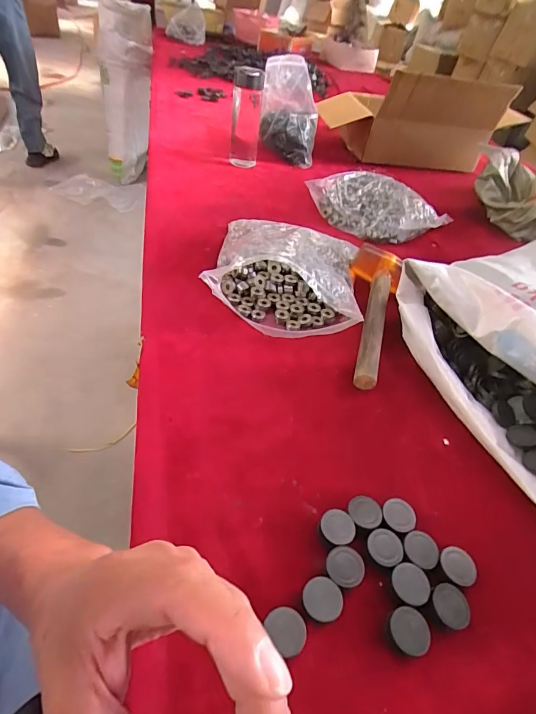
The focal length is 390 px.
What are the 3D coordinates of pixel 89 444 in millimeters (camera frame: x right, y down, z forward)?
(-509, 250, 1123)

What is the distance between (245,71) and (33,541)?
0.966m

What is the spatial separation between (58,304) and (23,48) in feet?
4.845

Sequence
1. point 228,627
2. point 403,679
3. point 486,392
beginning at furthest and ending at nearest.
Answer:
point 486,392, point 403,679, point 228,627

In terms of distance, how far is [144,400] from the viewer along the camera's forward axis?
1.518ft

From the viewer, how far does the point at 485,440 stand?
45.7 cm

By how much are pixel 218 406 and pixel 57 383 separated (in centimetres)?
99.4

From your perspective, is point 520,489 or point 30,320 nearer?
point 520,489

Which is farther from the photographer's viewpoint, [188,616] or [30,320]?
[30,320]

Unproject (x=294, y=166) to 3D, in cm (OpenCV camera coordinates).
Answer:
(6.8, -48.5, 100.4)

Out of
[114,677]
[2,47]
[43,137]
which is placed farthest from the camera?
[43,137]

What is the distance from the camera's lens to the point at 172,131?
41.03 inches

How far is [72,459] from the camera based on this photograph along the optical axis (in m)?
1.090

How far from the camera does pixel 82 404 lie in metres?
1.217

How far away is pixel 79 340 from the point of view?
53.94 inches

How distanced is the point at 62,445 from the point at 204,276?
2.725 ft

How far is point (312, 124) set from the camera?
98.2 centimetres

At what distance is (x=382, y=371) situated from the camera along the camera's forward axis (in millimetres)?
547

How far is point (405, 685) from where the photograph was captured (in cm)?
30.3

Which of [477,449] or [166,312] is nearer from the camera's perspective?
[477,449]

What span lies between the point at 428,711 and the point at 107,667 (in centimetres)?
26.6

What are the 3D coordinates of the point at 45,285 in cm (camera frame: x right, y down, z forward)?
(-84.5, -27.3, 149.6)

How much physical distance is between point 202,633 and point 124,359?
126.3 centimetres
